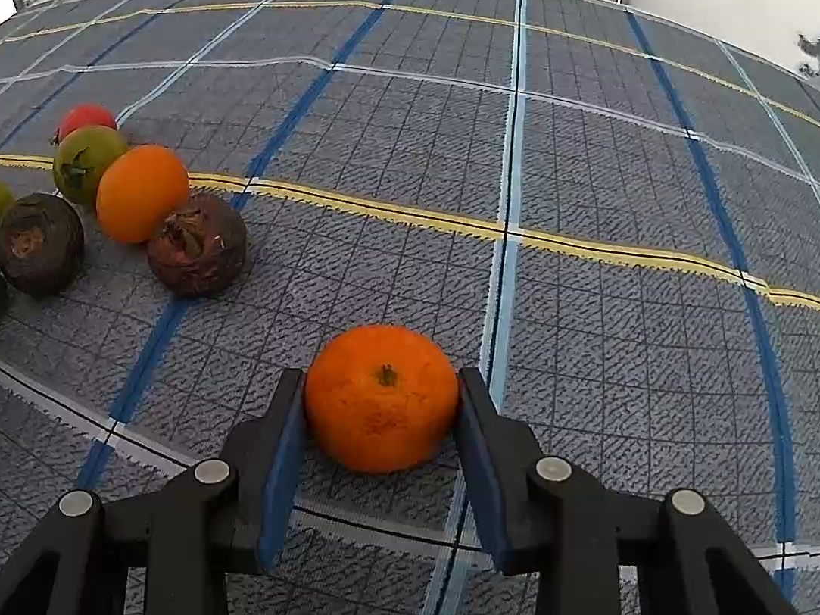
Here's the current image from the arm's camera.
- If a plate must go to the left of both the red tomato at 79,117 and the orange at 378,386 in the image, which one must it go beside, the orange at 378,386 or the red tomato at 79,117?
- The red tomato
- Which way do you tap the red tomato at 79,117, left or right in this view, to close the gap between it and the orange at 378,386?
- Right
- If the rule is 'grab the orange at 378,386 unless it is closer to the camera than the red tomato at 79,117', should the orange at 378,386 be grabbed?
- No
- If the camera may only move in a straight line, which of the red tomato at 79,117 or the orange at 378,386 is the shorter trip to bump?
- The orange
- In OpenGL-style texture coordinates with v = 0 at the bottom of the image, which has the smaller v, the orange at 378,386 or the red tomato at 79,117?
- The orange
